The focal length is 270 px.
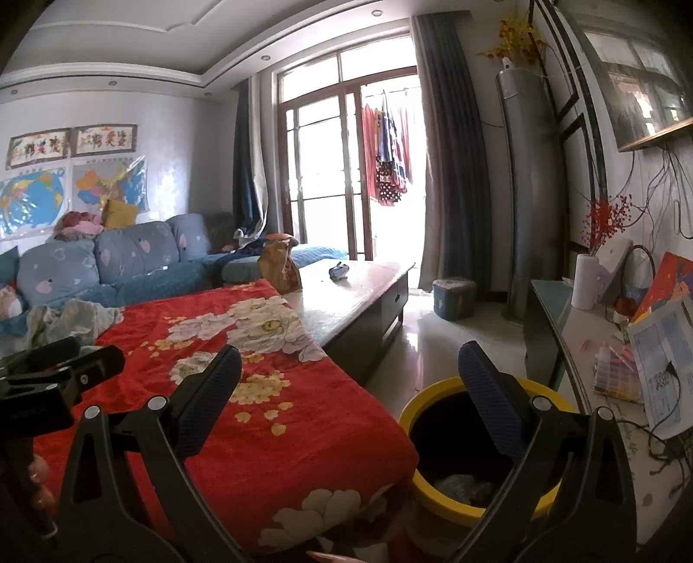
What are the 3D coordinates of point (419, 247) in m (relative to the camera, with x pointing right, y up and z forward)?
(0.743, 0.295, 2.686)

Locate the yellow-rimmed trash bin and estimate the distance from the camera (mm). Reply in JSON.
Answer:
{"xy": [434, 493], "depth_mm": 186}

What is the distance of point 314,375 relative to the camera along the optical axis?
332 millimetres

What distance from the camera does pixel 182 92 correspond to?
2.288m

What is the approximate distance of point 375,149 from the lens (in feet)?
8.779

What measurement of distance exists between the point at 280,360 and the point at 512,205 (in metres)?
1.779

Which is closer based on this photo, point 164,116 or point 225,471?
point 225,471

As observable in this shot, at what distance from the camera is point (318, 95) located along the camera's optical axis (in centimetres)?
242.0

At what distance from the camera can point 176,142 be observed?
8.338 feet

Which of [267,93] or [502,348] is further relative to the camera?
[267,93]

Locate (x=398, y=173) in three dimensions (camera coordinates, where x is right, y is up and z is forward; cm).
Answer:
(55.7, 111.5, 272.5)

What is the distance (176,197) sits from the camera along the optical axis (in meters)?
2.686

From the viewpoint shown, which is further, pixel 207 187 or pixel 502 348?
pixel 207 187

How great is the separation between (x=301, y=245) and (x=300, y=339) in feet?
7.256

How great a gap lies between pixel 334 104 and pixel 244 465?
2989 millimetres

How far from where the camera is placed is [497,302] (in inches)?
74.79

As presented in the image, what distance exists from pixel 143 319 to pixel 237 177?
8.412ft

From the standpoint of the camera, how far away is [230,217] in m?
3.058
